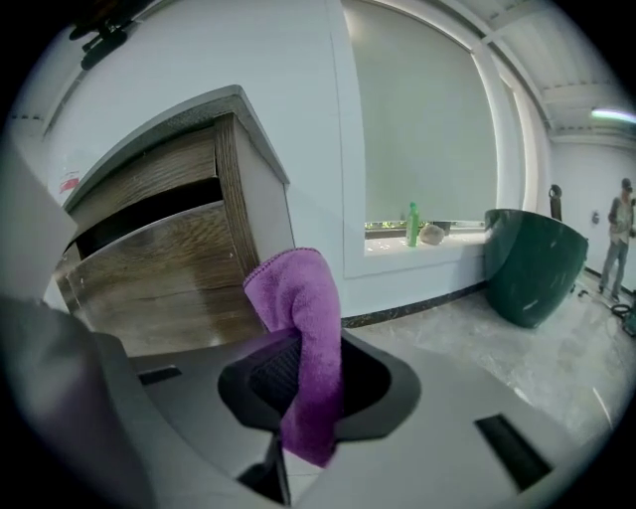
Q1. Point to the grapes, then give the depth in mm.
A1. can't see any grapes

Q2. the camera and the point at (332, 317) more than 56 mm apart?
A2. yes

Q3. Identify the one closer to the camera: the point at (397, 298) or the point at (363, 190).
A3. the point at (363, 190)

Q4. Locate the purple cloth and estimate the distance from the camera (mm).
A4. (299, 328), 93 mm

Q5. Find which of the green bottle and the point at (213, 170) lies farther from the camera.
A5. the green bottle

